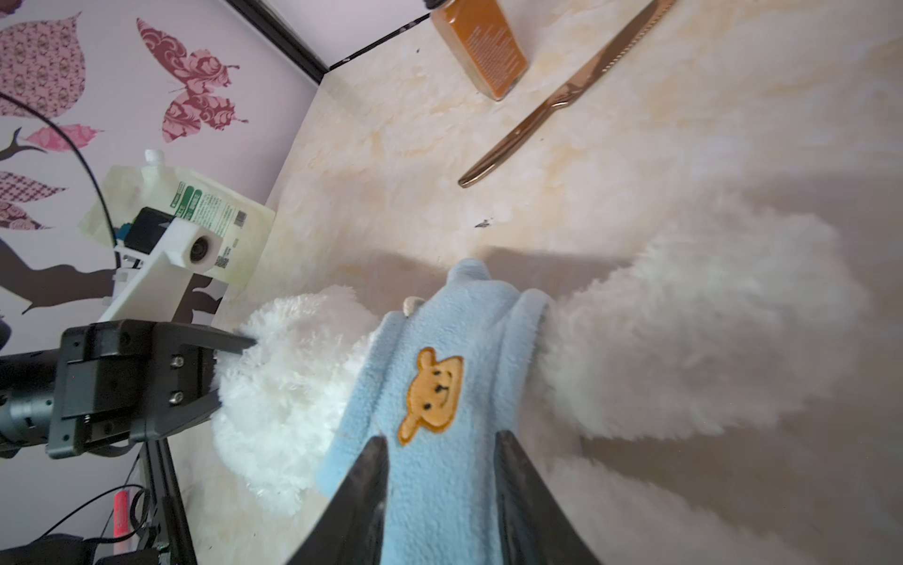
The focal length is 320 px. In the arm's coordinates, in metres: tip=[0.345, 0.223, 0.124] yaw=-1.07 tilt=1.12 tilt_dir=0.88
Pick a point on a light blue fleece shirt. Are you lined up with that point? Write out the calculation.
Light blue fleece shirt: at (478, 322)
Spot straight below the gripper: (485, 451)
Gap right in the image ≈ -0.006 m
Gap up in the image ≈ 0.051 m
Image right, in the arm's axes = (cos(yaw), sin(yaw)) = (cos(-1.07), sin(-1.07)) = (0.480, -0.877)
Image up, in the arm's axes = (-sin(yaw), cos(yaw)) = (0.877, 0.480)
Move = gap right · image right + gap up · image up = -0.006 · (0.480, -0.877) + 0.051 · (0.877, 0.480) = (0.042, 0.030) m
Target = tip + move = (0.345, 0.223) + (0.042, 0.030) = (0.387, 0.253) m
Distance to move = √(0.042² + 0.030²) = 0.052 m
Lined up (within 0.02 m)? 0.052 ≥ 0.02, so no
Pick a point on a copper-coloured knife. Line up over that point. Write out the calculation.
Copper-coloured knife: at (644, 26)
Spot straight below the gripper: (485, 451)
Gap right in the image ≈ 0.117 m
Gap up in the image ≈ 0.249 m
Image right, in the arm's axes = (cos(yaw), sin(yaw)) = (cos(-1.07), sin(-1.07)) = (0.480, -0.877)
Image up, in the arm's axes = (-sin(yaw), cos(yaw)) = (0.877, 0.480)
Move = gap right · image right + gap up · image up = 0.117 · (0.480, -0.877) + 0.249 · (0.877, 0.480) = (0.275, 0.017) m
Target = tip + move = (0.345, 0.223) + (0.275, 0.017) = (0.620, 0.240) m
Distance to move = √(0.275² + 0.017²) = 0.276 m
Lined up before the move (within 0.02 m)? 0.276 ≥ 0.02, so no
